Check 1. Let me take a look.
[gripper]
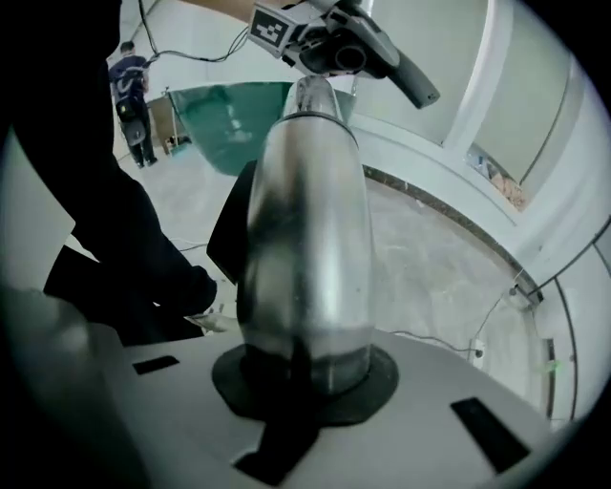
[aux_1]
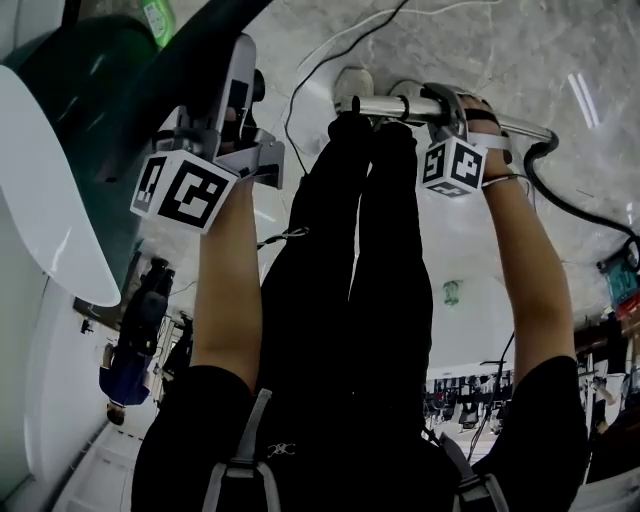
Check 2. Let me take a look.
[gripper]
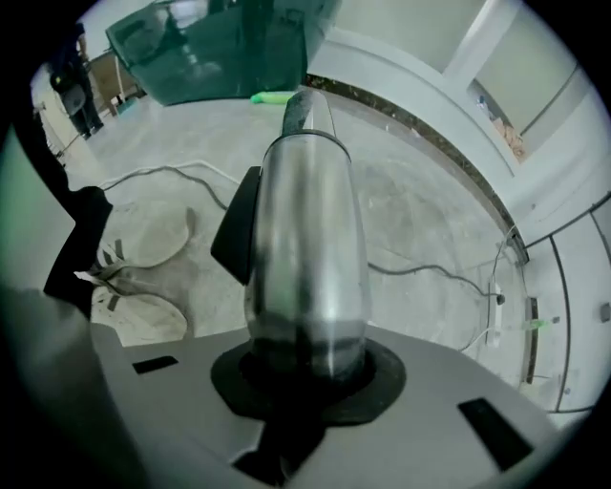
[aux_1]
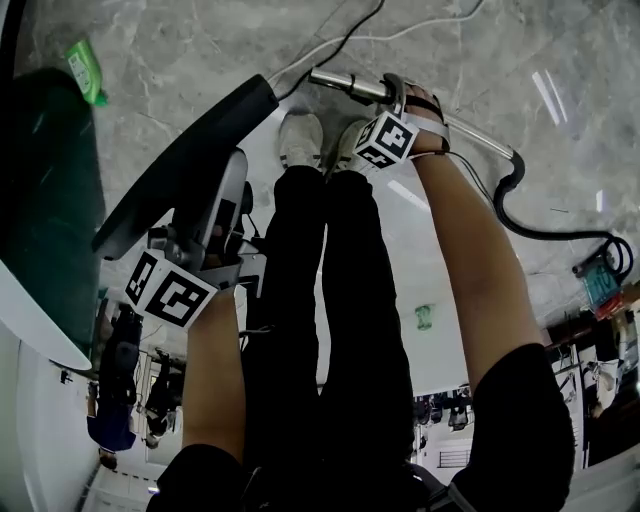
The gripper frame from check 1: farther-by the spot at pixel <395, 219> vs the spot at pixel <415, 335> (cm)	40
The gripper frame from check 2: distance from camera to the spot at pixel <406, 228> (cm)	30
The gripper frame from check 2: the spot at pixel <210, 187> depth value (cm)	25
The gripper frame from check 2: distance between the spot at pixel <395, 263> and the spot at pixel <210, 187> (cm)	40
